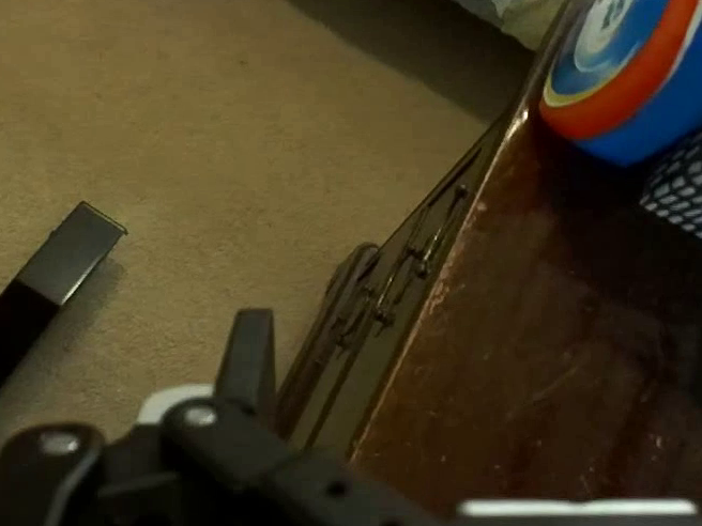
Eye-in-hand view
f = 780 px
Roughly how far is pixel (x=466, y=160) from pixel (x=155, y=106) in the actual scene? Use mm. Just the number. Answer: 680
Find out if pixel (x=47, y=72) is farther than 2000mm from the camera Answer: no
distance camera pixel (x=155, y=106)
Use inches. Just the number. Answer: 46.0
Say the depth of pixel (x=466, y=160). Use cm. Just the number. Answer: 62.9
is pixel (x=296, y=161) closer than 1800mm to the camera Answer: yes
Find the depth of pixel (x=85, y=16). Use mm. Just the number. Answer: 1175
